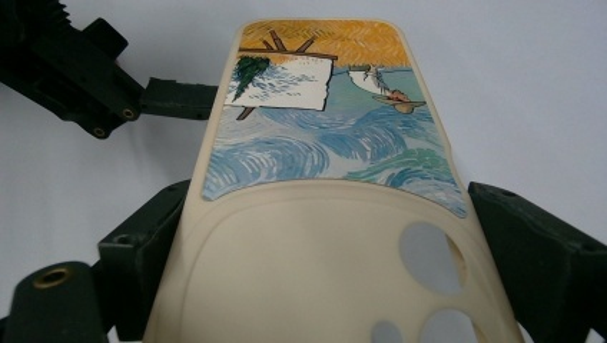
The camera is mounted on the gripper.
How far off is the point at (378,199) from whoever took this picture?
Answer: 0.076 m
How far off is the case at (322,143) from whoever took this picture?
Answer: 0.086 m
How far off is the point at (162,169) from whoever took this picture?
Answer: 0.217 m
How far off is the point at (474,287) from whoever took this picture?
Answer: 0.070 m
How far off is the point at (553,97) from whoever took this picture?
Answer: 0.223 m
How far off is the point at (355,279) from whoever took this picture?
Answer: 0.066 m
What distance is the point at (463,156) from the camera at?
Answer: 0.204 m
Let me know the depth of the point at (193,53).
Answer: 0.274 m
